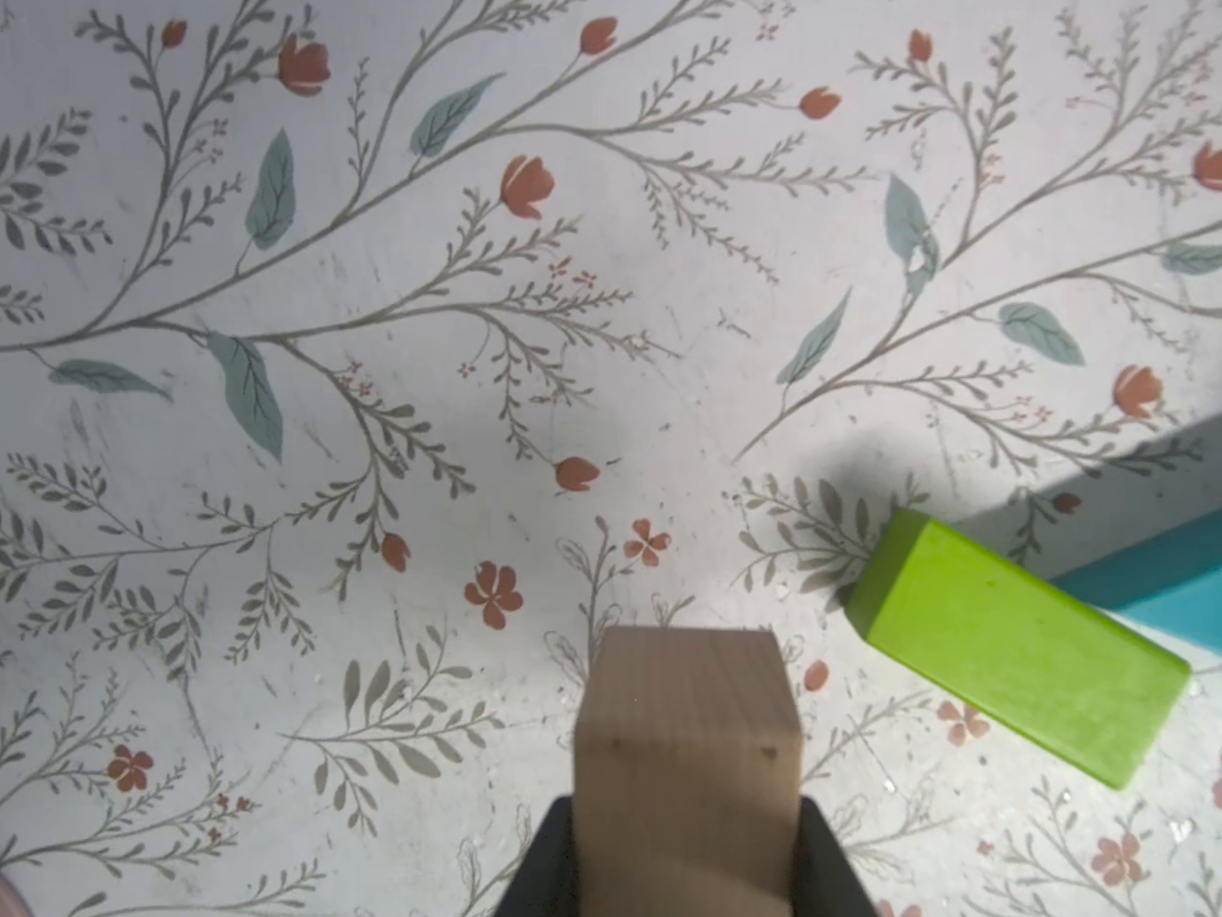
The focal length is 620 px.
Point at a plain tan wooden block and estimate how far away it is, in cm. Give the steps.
Location: (689, 736)
Opposite edges: (575, 829), (795, 833)
Size in the image = sqrt((795 - 575)^2 + (833 - 829)^2) = 220 px
Actual size: about 2.8 cm
Distance = focal length * actual size / size in the image = 620 * 2.8 / 220 = 7.9 cm
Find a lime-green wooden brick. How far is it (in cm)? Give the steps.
Location: (1023, 650)
Opposite edges: (977, 707), (1048, 584)
Size in the image = sqrt((1048 - 977)^2 + (707 - 584)^2) = 142 px
Actual size: about 2.8 cm
Distance = focal length * actual size / size in the image = 620 * 2.8 / 142 = 12.2 cm
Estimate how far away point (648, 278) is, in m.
0.165
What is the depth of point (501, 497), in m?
0.170
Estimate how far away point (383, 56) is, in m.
0.172
